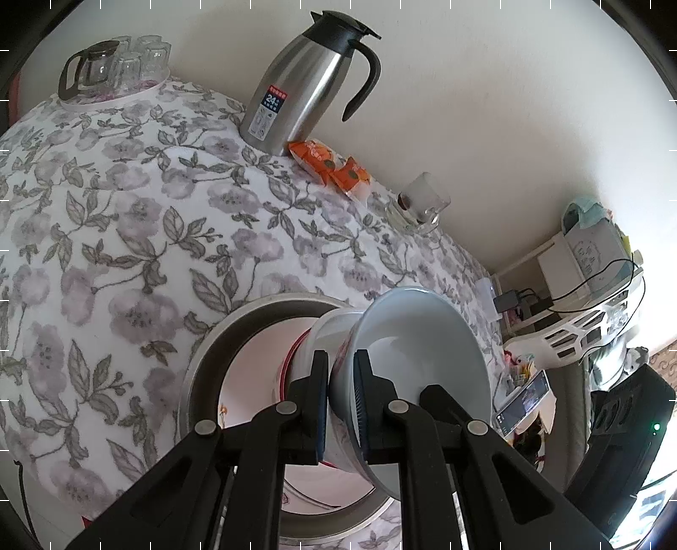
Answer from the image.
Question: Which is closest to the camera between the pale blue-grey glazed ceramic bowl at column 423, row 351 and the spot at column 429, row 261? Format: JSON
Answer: {"answer": "pale blue-grey glazed ceramic bowl at column 423, row 351"}

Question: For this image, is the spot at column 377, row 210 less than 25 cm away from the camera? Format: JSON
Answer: {"answer": false}

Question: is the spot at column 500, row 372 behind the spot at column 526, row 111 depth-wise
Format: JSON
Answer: {"answer": true}

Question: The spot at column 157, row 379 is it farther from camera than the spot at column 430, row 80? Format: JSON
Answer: {"answer": false}

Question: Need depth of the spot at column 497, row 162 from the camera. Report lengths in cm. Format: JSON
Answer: {"answer_cm": 48}

